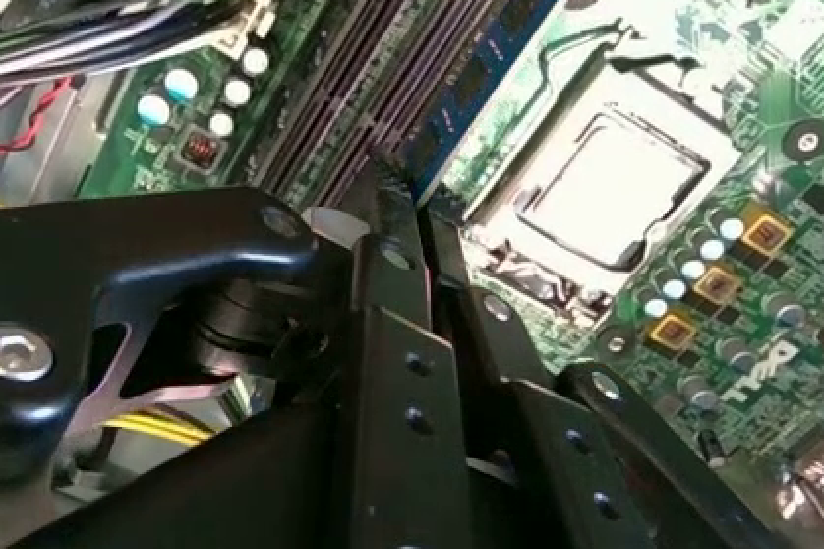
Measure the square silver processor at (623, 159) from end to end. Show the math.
Physical span ≈ 5.4 cm
Endpoints: (538, 263), (677, 95)
Apparent span = √((677 − 538)² + (263 − 95)²) = 218 px
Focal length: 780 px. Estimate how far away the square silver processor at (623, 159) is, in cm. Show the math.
Depth = focal length × physical span / apparent span = 780 × 5.4 / 218 = 19.3 cm
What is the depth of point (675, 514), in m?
0.101
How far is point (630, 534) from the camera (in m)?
0.080
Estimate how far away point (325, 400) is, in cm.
9.4
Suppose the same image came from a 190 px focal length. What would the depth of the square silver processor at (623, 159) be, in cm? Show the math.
Depth = focal length × physical span / apparent span = 190 × 5.4 / 218 = 4.7 cm
